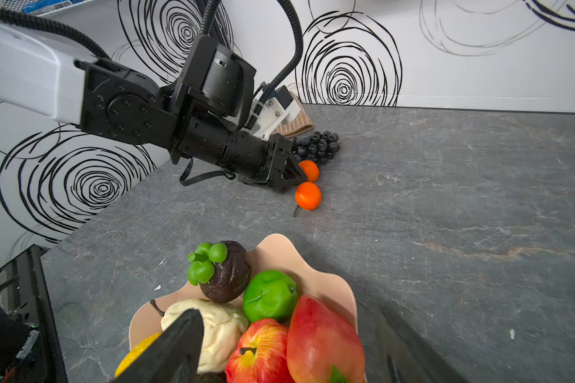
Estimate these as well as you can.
(1) how do i move the hand so it points straight at the apple located at (x=256, y=369), left/right and up/down
Measure in centimeters. No need to be exact. Answer in a sentence.
Solution: Move 2 centimeters left and 11 centimeters down to align with the apple located at (x=256, y=369).
(2) Tell me the along-axis distance from the gripper's tips to the apple located at (x=256, y=369). Measure in centimeters. No need to be exact. Tell me briefly.
Solution: 3 centimeters ahead.
